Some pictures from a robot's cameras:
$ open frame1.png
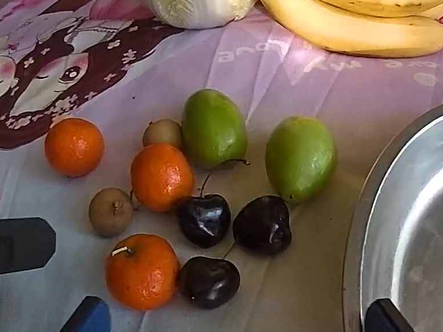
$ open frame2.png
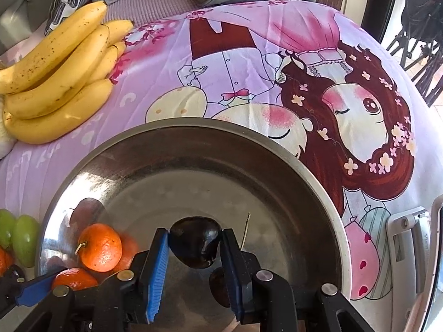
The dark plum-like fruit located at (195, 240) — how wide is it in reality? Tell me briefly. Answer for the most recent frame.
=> To grasp the dark plum-like fruit located at (195, 240), the gripper must open about 0.026 m.
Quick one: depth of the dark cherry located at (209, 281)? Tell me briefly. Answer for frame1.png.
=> The dark cherry located at (209, 281) appears at a camera distance of 0.152 m.
